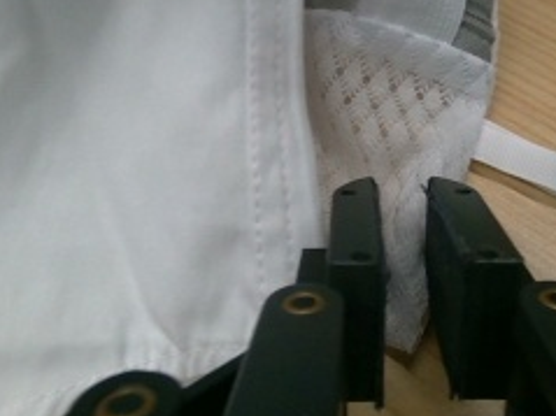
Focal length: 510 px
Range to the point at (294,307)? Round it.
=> approx. 7cm
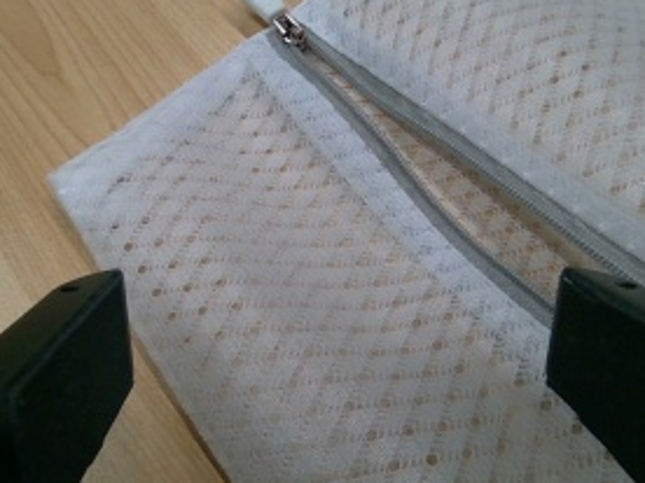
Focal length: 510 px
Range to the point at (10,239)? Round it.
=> approx. 13cm
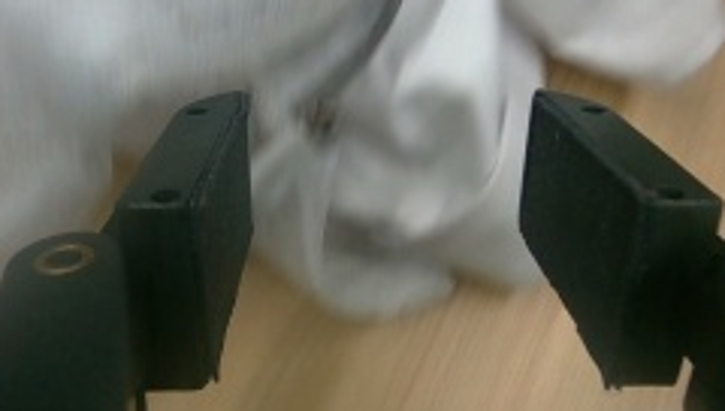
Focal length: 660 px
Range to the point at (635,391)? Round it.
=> approx. 18cm
